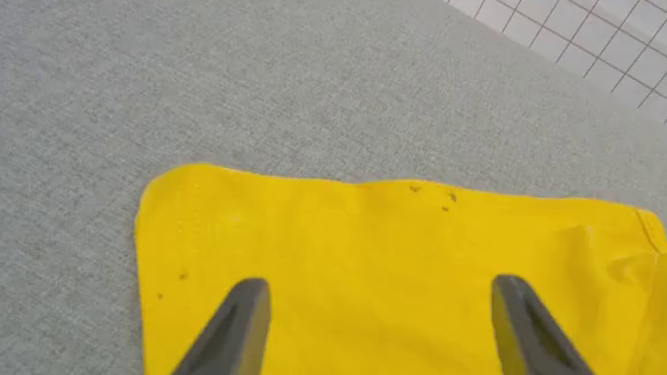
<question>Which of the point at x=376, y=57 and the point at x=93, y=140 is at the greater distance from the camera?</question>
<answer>point at x=376, y=57</answer>
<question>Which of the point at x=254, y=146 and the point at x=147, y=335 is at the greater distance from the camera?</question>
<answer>point at x=254, y=146</answer>
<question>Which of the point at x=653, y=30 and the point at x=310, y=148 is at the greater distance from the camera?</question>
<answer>point at x=653, y=30</answer>
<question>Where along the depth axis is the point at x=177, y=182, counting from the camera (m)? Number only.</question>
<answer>0.196</answer>
